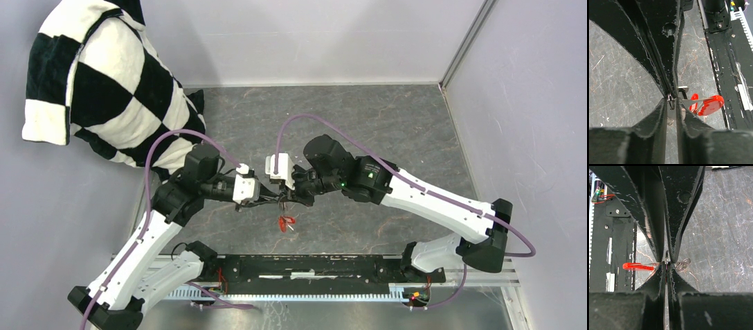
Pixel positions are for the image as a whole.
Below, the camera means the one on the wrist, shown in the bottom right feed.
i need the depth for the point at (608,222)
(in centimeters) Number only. 40.3
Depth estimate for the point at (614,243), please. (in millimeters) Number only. 399
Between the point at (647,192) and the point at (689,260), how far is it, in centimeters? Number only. 32.9
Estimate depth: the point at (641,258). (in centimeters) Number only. 40.2
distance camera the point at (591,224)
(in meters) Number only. 0.402
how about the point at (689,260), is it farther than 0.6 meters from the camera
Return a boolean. False
